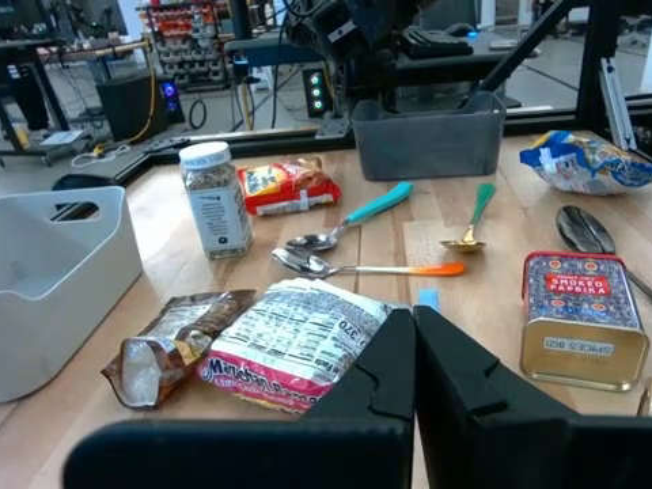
measured depth of point (159,237): 51.7 centimeters
measured depth of point (166,231): 52.5 centimeters
measured depth of point (93,76): 430.2 centimeters
measured depth of point (556,61): 376.8 centimeters
measured depth of point (220,116): 505.5 centimeters
